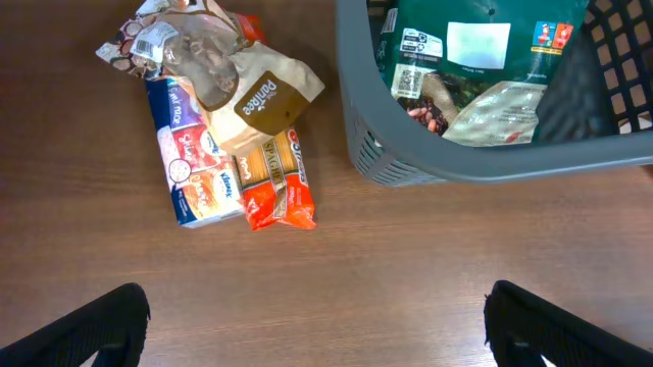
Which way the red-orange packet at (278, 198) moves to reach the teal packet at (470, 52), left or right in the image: right.
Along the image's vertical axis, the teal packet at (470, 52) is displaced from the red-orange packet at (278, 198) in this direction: up.
